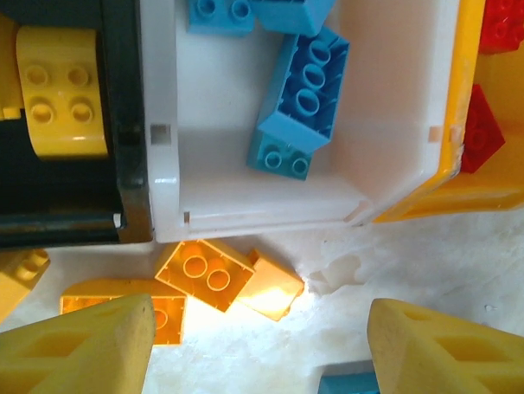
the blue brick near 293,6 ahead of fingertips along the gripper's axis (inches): 4.1
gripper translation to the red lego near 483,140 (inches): 5.7 to the right, then 0.1 up, then 5.7 forward
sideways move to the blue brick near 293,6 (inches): 0.5 to the right
